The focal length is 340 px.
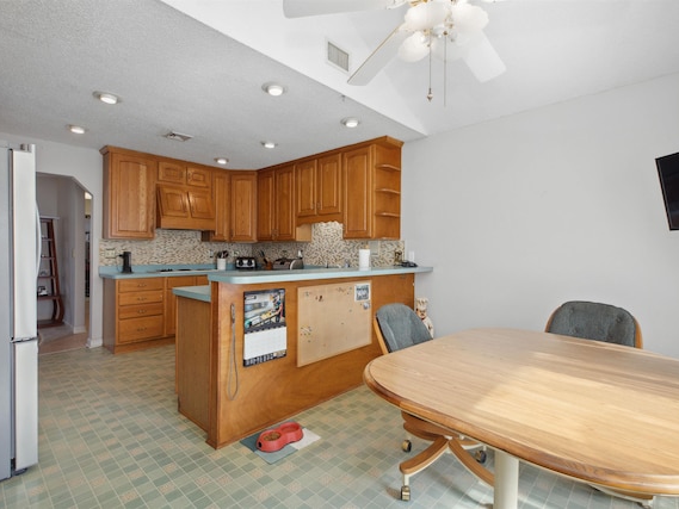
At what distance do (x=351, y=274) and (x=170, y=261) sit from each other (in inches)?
131

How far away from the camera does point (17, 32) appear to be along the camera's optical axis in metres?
1.91

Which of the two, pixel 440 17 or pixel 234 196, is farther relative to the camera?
pixel 234 196

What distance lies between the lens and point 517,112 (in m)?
3.13

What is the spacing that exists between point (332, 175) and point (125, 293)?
2.82 m

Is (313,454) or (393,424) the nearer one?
(313,454)

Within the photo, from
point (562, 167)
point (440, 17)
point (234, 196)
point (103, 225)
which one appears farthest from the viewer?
point (234, 196)

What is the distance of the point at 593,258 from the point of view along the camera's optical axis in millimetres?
2755

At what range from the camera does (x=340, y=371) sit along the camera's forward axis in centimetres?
294

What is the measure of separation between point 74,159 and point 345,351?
156 inches

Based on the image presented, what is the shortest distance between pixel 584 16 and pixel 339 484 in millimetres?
3239

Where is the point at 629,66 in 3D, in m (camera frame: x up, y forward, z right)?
(1.34, 2.49, 2.05)

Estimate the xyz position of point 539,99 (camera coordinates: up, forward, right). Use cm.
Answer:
(131, 294, 169)

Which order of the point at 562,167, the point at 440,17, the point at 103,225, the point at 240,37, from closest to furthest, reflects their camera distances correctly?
the point at 440,17 → the point at 240,37 → the point at 562,167 → the point at 103,225

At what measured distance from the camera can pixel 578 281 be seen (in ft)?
9.28

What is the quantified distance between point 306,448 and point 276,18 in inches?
108

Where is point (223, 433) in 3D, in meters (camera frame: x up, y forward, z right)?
(-1.11, 2.09, -0.72)

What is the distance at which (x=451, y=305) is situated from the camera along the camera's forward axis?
11.8 feet

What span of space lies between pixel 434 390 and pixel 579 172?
255 cm

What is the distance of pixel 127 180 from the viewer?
416cm

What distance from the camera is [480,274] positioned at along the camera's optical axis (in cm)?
338

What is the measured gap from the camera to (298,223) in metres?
4.72

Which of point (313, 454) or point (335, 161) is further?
point (335, 161)
